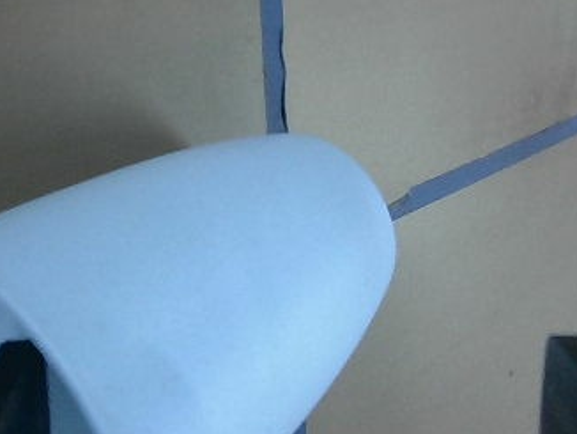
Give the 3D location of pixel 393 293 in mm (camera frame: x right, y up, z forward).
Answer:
(40, -29, 328)

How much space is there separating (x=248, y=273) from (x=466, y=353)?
0.237 meters

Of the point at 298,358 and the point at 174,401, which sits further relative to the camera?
the point at 298,358

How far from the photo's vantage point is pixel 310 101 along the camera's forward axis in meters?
0.271

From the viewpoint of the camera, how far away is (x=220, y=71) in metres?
0.239

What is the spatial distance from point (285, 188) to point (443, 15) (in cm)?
16.3

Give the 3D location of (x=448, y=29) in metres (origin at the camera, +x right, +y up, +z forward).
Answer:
(0.063, 0.073, 0.324)

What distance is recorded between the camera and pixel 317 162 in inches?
7.98

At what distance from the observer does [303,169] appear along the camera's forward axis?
0.646 feet

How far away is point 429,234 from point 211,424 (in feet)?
0.673

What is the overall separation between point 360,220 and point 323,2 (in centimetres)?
9.6

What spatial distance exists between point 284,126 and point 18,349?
144 mm

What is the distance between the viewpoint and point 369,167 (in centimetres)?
30.1

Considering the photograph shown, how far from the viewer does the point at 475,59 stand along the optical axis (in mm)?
342

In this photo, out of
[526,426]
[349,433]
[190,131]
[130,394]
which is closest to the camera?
[130,394]

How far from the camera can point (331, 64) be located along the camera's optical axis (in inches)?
10.86

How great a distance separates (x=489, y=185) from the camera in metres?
0.369

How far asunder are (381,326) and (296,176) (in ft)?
0.479

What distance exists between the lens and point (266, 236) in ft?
0.567

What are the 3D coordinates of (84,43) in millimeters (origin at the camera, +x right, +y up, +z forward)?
(-51, 44, 203)

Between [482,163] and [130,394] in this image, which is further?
[482,163]

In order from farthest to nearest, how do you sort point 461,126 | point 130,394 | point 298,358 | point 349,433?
point 461,126
point 349,433
point 298,358
point 130,394

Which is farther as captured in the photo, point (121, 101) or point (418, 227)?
point (418, 227)
